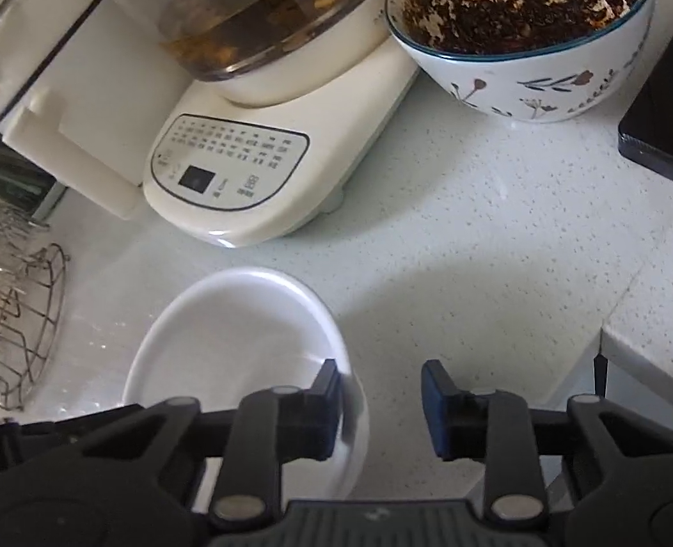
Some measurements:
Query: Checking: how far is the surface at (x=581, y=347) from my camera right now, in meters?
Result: Approx. 0.15 m
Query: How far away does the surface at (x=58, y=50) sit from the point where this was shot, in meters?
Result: Approx. 0.24 m
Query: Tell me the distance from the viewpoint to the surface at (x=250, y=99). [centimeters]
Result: Approx. 24 cm
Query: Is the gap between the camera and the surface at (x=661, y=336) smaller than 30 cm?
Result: Yes
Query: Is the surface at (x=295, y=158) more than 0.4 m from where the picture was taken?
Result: No
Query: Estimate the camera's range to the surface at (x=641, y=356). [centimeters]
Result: Approx. 14 cm
